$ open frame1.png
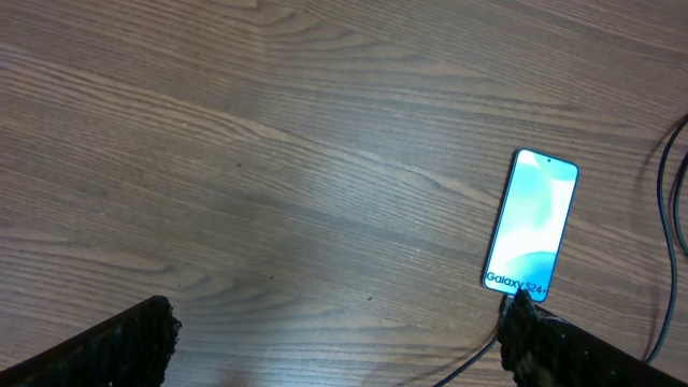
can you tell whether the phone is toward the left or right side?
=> right
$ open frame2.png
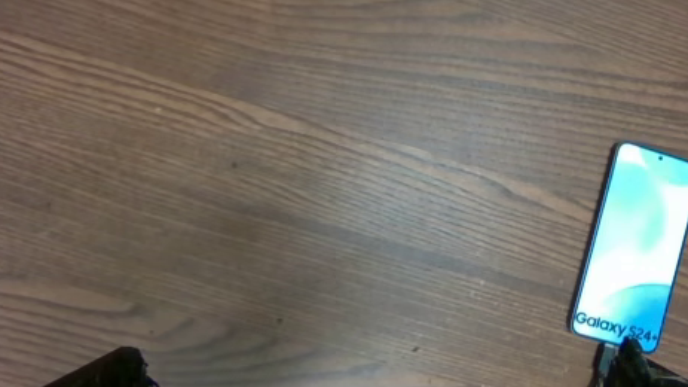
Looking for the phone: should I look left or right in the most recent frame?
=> right
